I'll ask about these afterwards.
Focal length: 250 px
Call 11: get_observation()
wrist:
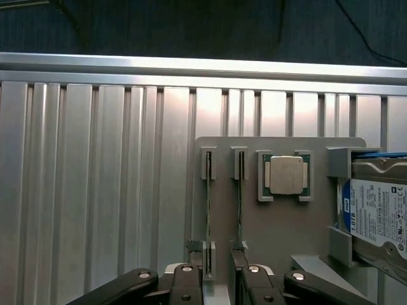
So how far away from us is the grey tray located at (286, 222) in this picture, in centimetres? 29.6
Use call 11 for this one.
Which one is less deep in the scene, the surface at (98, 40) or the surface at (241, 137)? surface at (241, 137)
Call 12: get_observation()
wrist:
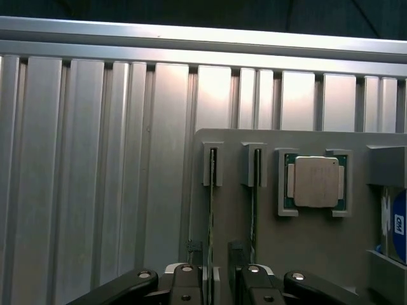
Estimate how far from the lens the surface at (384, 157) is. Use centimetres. 20.9
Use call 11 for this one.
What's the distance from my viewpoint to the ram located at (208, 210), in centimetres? 29.1
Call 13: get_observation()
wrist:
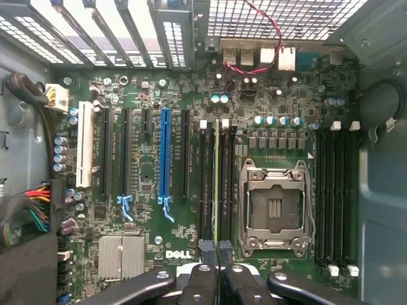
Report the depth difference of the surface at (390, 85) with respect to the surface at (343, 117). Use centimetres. -4.4
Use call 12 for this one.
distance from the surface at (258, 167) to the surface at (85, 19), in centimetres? 120.0
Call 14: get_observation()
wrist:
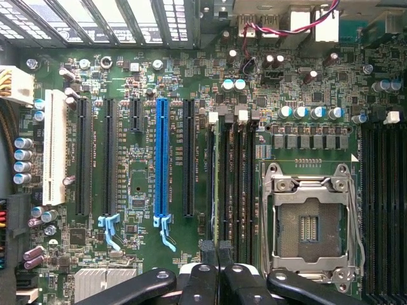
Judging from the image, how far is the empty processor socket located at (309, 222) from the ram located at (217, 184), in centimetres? 8.1
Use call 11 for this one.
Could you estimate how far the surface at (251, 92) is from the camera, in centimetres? 30.9
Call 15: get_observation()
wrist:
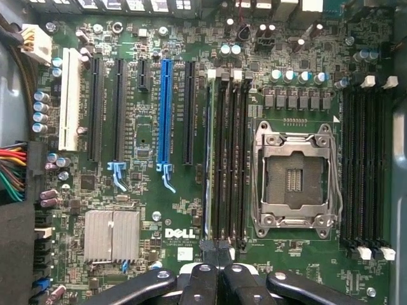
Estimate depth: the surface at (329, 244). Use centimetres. 22.7
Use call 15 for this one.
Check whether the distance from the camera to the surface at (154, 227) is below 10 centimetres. No.
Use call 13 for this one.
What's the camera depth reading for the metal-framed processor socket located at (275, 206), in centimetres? 26.2
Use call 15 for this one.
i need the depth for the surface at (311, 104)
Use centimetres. 22.3
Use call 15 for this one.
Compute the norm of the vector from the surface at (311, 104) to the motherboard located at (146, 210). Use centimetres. 17.6
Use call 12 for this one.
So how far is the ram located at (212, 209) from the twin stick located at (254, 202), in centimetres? 3.9
